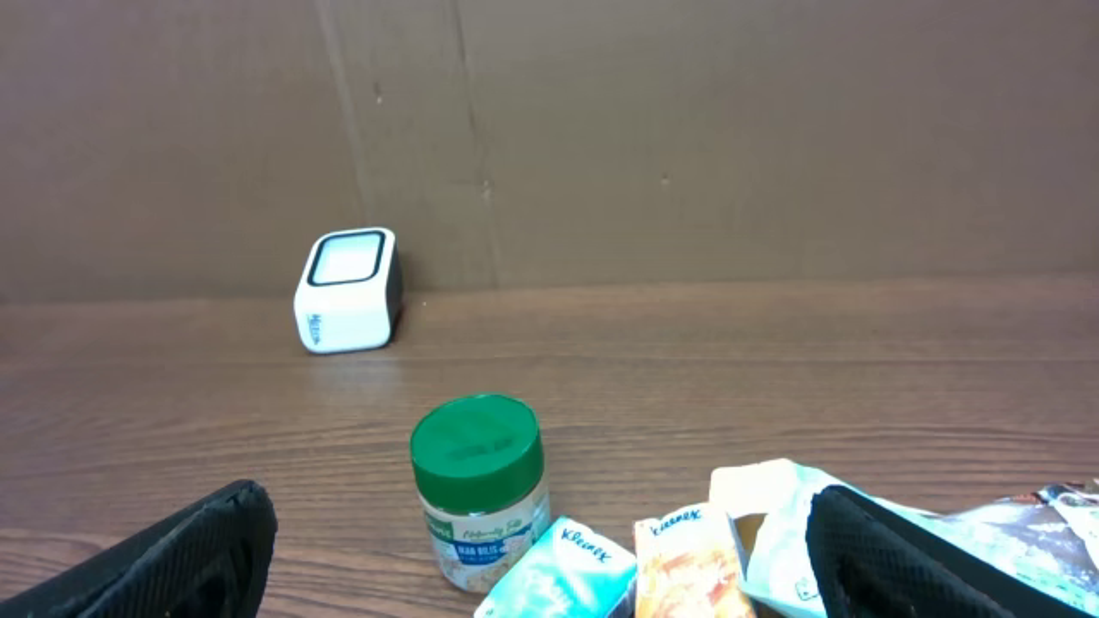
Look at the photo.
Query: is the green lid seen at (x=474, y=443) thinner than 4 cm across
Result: No.
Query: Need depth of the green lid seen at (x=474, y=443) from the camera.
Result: 26.9 cm.
